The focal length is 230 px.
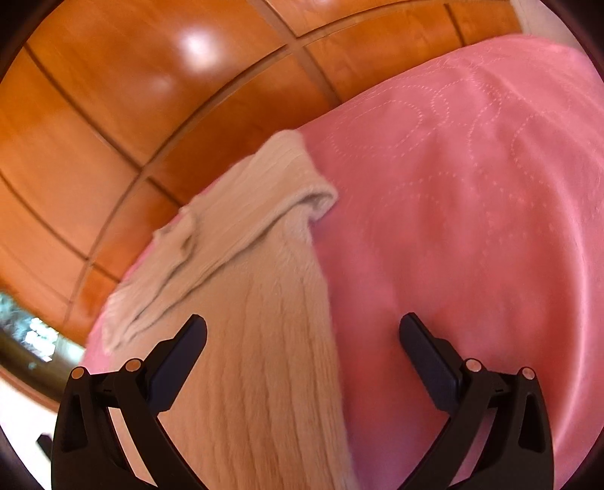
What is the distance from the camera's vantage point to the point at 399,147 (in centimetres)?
18.9

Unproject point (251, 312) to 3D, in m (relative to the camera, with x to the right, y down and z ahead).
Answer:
(-0.033, 0.040, 0.151)

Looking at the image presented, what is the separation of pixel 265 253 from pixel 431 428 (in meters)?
0.156

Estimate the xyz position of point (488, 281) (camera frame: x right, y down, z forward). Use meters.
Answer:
(0.100, 0.016, 0.093)

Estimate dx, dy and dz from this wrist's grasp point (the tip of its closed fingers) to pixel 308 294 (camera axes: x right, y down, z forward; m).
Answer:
(0.003, -0.012, 0.005)

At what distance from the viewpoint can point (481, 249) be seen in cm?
10.4

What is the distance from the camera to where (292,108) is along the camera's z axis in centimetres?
36.8

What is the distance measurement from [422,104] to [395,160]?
0.112 meters

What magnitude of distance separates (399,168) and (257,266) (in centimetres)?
14.2

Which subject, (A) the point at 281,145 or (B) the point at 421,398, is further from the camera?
(A) the point at 281,145

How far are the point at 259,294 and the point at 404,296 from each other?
0.094m

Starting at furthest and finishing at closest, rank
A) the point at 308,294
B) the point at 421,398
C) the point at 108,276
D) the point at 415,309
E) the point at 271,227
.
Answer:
the point at 108,276 → the point at 271,227 → the point at 308,294 → the point at 415,309 → the point at 421,398

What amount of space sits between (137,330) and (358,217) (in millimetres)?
285

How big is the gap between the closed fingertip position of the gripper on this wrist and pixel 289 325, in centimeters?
1.0

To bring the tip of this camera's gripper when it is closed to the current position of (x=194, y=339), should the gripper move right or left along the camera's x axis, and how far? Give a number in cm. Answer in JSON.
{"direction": "left", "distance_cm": 5.1}

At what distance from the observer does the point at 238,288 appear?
17.1 cm

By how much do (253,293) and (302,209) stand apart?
7.0 cm

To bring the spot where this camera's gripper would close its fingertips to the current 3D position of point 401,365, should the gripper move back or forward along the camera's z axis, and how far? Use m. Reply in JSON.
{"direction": "back", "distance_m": 0.032}

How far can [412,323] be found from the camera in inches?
3.64

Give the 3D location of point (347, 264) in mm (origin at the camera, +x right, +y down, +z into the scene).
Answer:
(31, 8, 154)

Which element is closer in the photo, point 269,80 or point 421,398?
point 421,398

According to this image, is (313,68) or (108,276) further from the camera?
(108,276)

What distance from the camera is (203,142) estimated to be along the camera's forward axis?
0.375 metres

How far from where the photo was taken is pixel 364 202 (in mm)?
177

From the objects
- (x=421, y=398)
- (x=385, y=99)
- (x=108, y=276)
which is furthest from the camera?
(x=108, y=276)

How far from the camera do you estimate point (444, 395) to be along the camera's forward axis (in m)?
0.059

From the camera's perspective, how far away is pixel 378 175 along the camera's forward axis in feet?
0.604
